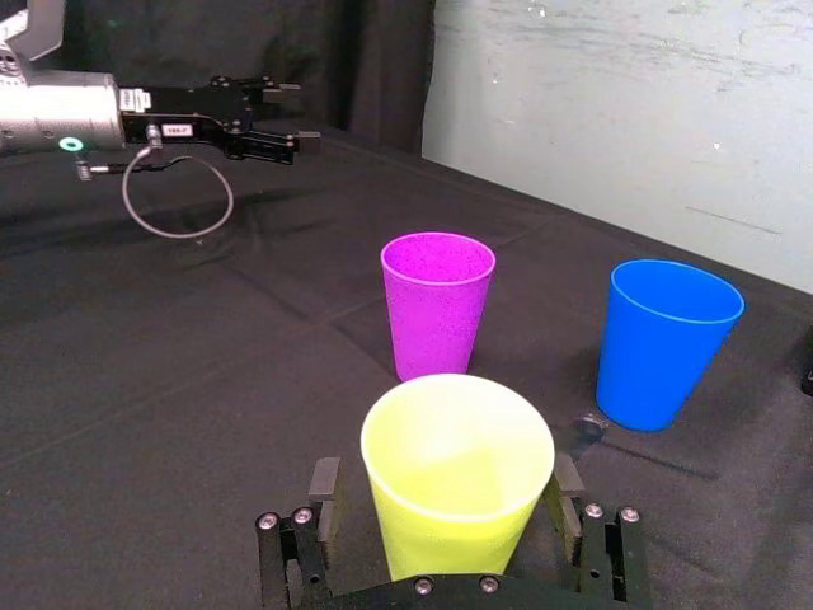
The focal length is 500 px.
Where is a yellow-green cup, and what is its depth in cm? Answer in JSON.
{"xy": [457, 474], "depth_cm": 20.7}
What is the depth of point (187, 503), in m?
0.23
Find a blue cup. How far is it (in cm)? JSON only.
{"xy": [663, 341], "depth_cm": 24.1}
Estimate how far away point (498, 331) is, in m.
0.36
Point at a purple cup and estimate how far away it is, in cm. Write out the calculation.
Pixel: (438, 304)
Opposite edges: (387, 309), (487, 297)
Apparent size = sqrt((487 - 387)^2 + (309 - 297)^2) = 101 px
True size: about 5.6 cm
Depth = focal length * true size / apparent size = 500 * 5.6 / 101 = 27.7 cm
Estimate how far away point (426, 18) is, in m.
0.82
